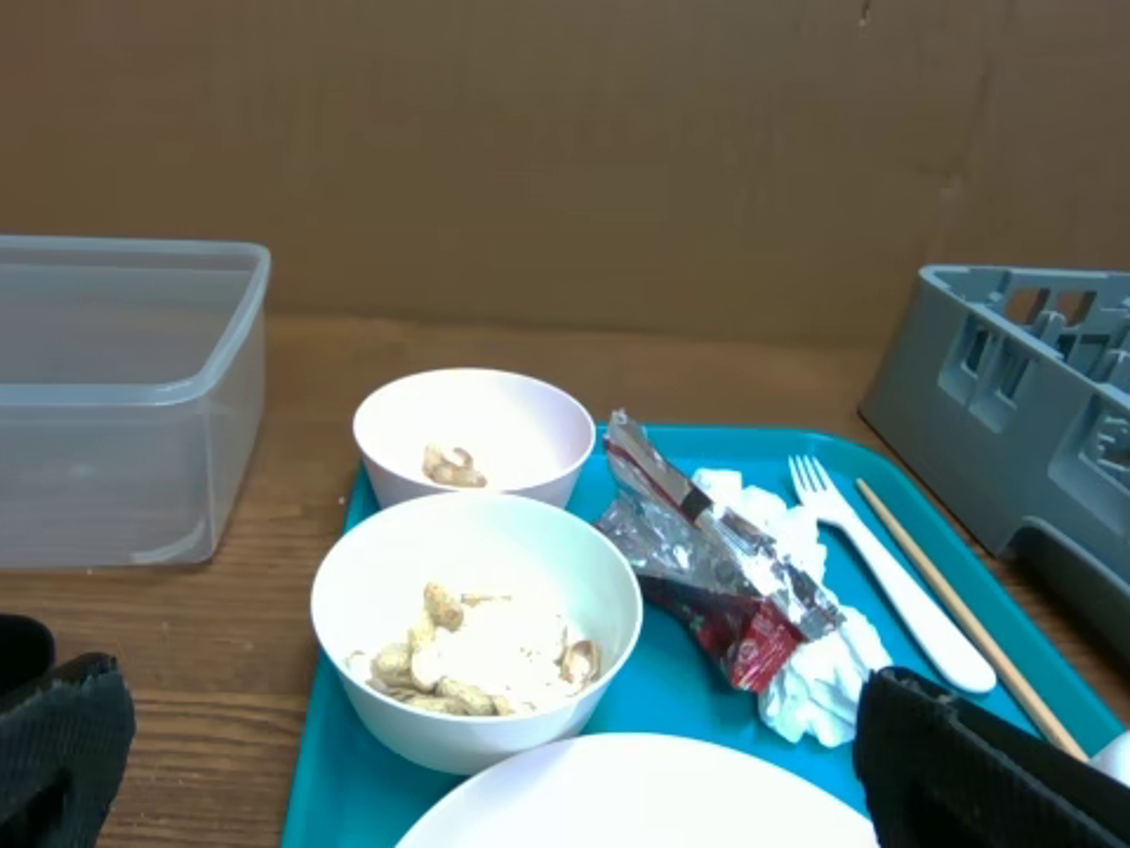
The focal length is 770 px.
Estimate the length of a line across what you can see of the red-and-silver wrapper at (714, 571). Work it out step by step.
True size ≈ 10.4 cm
Endpoints: (611, 466), (790, 650)
Size in the image = √((790 − 611)² + (650 − 466)²) = 257 px
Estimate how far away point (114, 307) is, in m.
0.45
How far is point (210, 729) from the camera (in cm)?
27.7
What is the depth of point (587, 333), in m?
0.61
